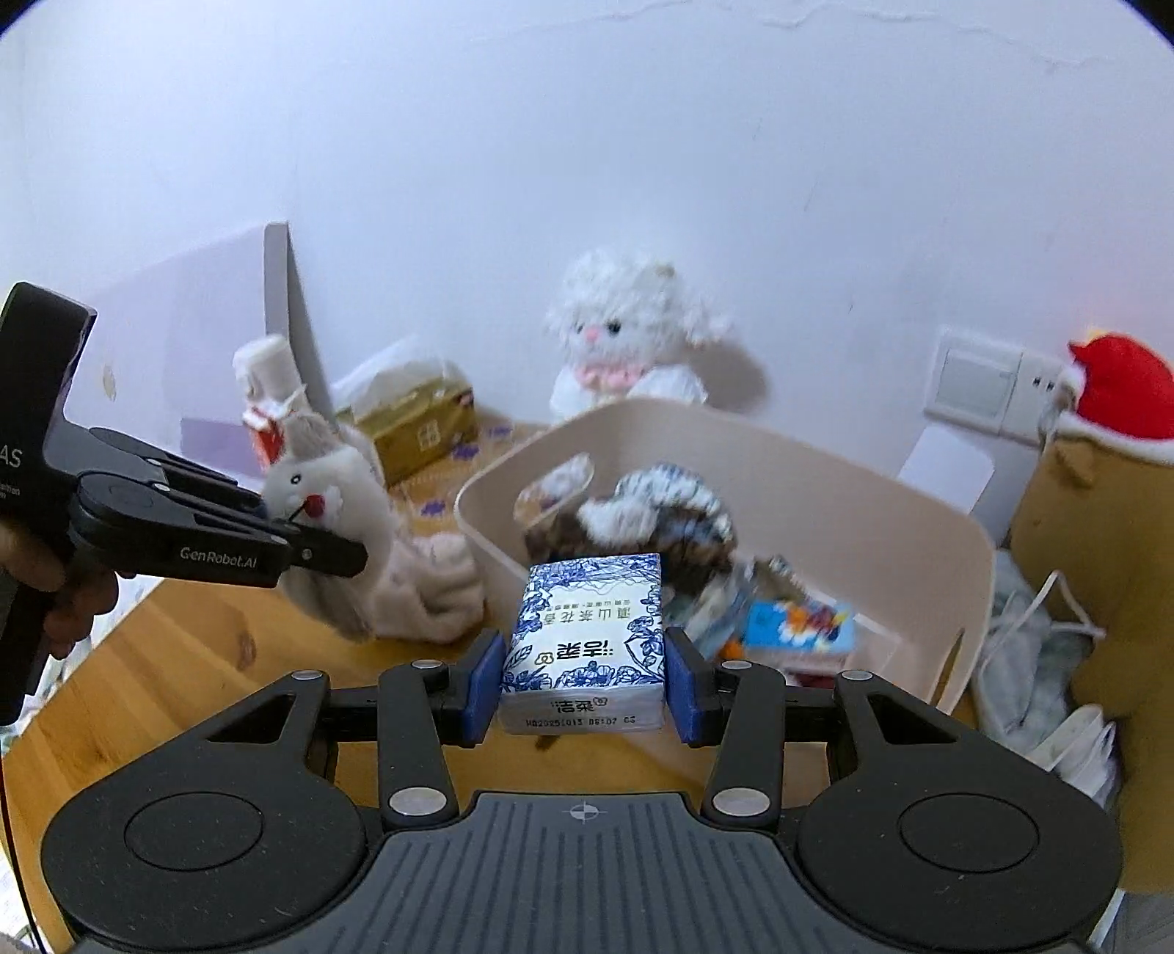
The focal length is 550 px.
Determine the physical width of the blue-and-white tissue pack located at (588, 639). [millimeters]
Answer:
It's about 38mm across.
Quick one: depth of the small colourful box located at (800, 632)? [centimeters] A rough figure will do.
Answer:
That's 29cm.
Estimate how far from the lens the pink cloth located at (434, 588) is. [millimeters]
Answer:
387mm from the camera.
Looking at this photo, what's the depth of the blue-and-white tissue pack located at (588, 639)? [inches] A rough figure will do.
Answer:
It's roughly 5in from the lens.
